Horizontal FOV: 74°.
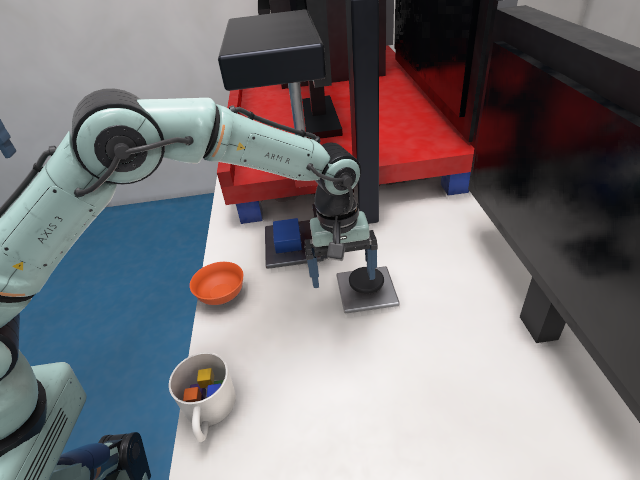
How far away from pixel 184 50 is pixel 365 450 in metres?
2.132

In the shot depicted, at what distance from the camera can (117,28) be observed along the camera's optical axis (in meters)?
2.053

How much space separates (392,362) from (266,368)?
0.218 metres

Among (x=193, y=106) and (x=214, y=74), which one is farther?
(x=214, y=74)

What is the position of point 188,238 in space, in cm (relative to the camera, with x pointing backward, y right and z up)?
(-232.3, -72.5, 0.8)

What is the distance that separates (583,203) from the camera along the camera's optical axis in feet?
1.718

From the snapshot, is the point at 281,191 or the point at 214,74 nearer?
the point at 281,191

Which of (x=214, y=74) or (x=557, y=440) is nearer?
(x=557, y=440)

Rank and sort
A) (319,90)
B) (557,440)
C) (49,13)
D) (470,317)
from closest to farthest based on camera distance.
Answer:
1. (557,440)
2. (470,317)
3. (319,90)
4. (49,13)

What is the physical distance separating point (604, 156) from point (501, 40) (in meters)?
0.318

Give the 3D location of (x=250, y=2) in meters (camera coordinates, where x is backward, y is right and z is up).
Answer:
(-2.047, -0.338, 1.154)

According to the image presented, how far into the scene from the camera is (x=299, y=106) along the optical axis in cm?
78.0

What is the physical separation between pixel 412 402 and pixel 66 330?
1.762 meters

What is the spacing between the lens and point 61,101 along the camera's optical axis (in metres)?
2.233

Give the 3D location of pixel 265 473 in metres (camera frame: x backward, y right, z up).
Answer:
(-0.599, -0.078, -0.332)

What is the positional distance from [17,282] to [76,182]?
14.0 cm

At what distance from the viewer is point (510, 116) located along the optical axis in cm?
66.8

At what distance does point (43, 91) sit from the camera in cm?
219.3

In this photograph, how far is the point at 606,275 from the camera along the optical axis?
1.642 ft

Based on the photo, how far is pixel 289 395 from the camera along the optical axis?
691 mm

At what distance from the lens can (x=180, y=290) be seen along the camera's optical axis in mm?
2007

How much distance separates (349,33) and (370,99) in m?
0.126

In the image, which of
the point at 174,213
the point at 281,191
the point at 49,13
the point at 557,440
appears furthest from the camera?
the point at 174,213
